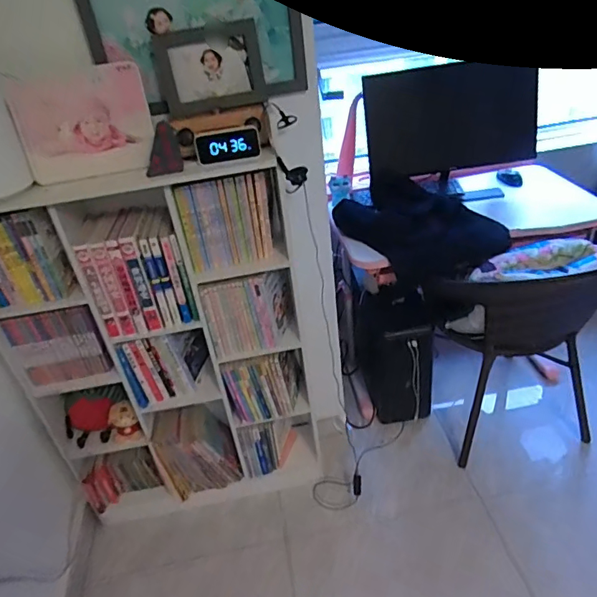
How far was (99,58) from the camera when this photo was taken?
1.045 meters

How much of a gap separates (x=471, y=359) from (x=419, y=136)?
0.939 m

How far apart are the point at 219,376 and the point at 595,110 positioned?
196.6 cm

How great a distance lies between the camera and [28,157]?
3.305ft

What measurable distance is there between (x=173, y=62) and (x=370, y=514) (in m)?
1.347

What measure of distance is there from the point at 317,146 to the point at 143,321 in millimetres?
597

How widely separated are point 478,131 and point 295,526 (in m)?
1.348

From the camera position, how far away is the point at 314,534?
145.7 cm

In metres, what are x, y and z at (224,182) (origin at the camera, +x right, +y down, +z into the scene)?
(-0.161, -0.254, 1.074)

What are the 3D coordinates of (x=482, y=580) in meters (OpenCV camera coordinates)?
(0.501, 0.770, 1.341)

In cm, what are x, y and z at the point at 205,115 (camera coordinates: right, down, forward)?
(-20.1, -39.4, 105.9)

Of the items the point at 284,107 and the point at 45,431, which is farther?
the point at 45,431

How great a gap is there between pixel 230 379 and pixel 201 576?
604 millimetres

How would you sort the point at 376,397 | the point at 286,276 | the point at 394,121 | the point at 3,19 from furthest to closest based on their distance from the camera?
the point at 376,397, the point at 394,121, the point at 286,276, the point at 3,19

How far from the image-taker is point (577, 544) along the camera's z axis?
139.6 cm

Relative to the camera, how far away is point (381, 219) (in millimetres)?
1571

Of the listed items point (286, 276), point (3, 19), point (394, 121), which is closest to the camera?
point (3, 19)

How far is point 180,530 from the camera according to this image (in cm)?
154.3

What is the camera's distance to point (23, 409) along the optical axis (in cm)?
135.1

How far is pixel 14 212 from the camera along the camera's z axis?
3.482ft

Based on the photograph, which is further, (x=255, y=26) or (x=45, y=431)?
(x=45, y=431)

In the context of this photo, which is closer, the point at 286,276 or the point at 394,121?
the point at 286,276

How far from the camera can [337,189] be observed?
1688 millimetres
